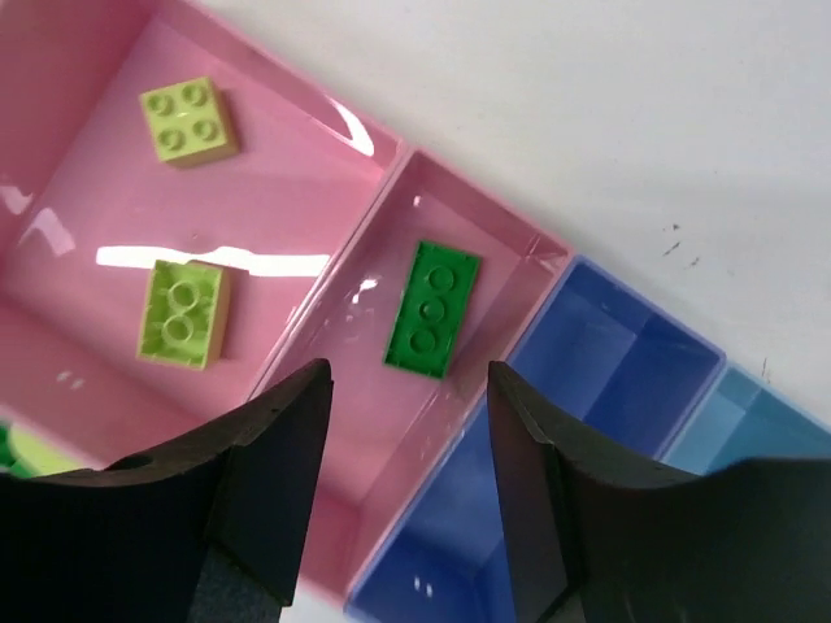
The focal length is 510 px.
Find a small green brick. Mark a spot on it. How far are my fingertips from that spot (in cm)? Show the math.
Where the fingertips would meet: at (406, 373), depth ≈ 14.9 cm
Small green brick: at (443, 273), depth ≈ 25.0 cm
Forward = object depth − fingertip depth = 25.0 − 14.9 = 10.1 cm
Right of the fingertips ≈ 1.4 cm
Down from the fingertips ≈ -3.6 cm
Total distance = √(forward² + right² + down²) = √(10.1² + 1.4² + (-3.6)²) = 10.8 cm
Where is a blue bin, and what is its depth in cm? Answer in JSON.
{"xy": [601, 351], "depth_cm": 26.4}
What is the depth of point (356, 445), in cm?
26.6
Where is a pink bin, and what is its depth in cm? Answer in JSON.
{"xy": [318, 214], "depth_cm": 25.5}
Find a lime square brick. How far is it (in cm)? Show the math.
Position in the image: (186, 113)
Opposite edges: (151, 134), (226, 112)
Size in the image = √((226 − 151)² + (134 − 112)²) = 78 px
True size ≈ 3.4 cm
Depth = focal length × true size / size in the image = 510 × 3.4 / 78 = 22.2 cm
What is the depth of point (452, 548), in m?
0.271
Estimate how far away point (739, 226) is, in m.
0.271
